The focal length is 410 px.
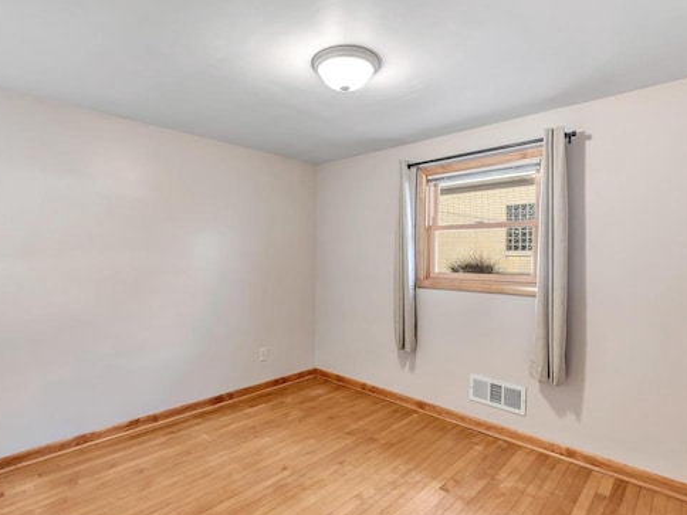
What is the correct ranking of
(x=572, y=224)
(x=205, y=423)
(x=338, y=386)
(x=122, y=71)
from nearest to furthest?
(x=122, y=71) → (x=572, y=224) → (x=205, y=423) → (x=338, y=386)

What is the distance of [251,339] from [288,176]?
1659mm

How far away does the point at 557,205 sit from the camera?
8.54 ft

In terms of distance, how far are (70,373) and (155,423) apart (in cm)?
75

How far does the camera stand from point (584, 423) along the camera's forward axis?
2.65m

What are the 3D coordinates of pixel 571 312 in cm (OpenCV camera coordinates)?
(151, 37, 269)

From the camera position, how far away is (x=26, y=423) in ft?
8.41

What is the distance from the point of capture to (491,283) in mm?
3136

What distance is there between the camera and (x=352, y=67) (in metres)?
2.01

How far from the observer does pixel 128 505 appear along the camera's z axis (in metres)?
2.16

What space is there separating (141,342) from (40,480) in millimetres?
997

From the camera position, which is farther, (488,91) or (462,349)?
(462,349)

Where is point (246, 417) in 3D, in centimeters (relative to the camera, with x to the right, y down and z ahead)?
(-79, 130, 329)

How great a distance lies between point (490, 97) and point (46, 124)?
2844 millimetres

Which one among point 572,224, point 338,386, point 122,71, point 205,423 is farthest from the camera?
point 338,386

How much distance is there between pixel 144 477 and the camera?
2427 millimetres

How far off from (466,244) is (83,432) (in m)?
3.16

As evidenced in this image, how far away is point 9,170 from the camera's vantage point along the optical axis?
2471mm

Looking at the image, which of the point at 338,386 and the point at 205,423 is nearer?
the point at 205,423

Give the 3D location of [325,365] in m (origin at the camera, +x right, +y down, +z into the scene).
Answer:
(-0.19, 1.15, 4.31)

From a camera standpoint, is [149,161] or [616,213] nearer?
[616,213]

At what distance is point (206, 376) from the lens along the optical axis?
349cm

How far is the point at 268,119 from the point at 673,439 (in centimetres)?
326
